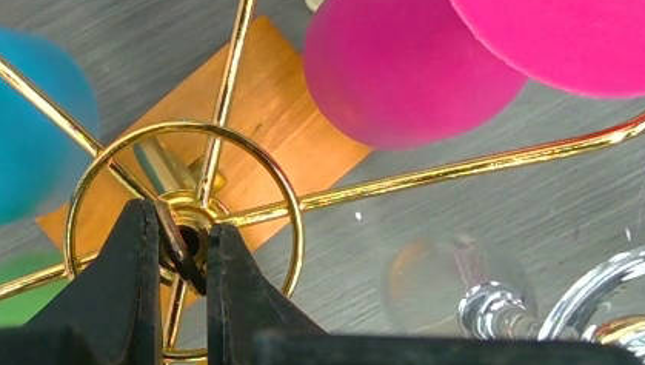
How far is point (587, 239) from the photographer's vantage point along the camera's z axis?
0.501m

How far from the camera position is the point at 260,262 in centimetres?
46.5

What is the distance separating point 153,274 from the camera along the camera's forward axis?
0.341 ft

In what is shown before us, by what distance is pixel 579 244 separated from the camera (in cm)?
50.0

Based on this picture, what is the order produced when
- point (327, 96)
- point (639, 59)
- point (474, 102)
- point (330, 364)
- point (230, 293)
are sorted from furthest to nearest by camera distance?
point (327, 96), point (474, 102), point (639, 59), point (230, 293), point (330, 364)

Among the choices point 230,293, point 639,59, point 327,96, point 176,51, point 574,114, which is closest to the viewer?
point 230,293

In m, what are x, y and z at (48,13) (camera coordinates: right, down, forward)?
(-0.200, -0.124, 0.457)

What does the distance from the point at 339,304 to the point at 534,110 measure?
0.635ft

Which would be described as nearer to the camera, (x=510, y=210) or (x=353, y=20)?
(x=353, y=20)

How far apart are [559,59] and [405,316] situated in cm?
36.5

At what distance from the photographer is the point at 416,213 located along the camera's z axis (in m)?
0.487

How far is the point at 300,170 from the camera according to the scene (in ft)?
1.514

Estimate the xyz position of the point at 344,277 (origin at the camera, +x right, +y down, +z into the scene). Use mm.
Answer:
(13, 67, 482)

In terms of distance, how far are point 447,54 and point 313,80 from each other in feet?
0.342

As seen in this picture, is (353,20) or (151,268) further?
(353,20)

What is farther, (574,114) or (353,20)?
(574,114)

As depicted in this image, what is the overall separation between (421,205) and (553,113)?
0.372 ft

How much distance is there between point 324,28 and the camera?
266 millimetres

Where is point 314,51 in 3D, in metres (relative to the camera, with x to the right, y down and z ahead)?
(-0.004, -0.056, 0.284)

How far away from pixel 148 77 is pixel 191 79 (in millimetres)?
38

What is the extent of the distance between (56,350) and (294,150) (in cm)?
42.1

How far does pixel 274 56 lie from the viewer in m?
0.456

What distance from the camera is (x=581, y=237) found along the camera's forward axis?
50.1 centimetres
